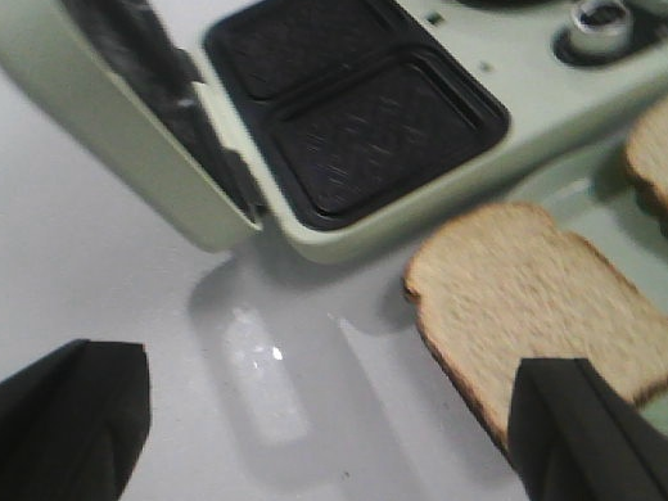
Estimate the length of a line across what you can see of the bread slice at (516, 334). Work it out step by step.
Actual size ≈ 10.6 cm
Endpoints: (452, 380), (613, 267)
Apparent size = √((613 − 452)² + (380 − 267)²) = 197 px
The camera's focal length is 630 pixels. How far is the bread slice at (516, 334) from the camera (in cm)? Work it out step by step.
Distance = focal length × actual size / apparent size = 630 × 10.6 / 197 = 33.9 cm
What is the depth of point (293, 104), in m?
0.424
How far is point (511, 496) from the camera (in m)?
0.310
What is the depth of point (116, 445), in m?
0.095
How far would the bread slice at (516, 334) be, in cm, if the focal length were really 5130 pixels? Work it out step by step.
Distance = focal length × actual size / apparent size = 5130 × 10.6 / 197 = 276.0 cm
